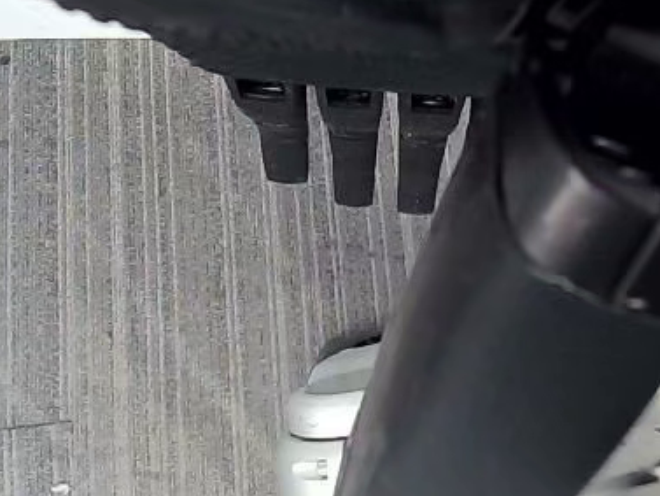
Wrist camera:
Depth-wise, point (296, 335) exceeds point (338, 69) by 53.1 cm.
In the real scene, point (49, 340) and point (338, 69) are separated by 63.0 cm, point to point.
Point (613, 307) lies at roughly 5.1 cm from the camera.
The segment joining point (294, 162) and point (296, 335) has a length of 47.0 cm.
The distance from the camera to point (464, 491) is 7.5 cm.
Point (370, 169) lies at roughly 16.0 cm from the camera.
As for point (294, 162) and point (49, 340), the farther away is point (49, 340).
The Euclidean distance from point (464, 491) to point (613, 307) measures 3.9 cm.
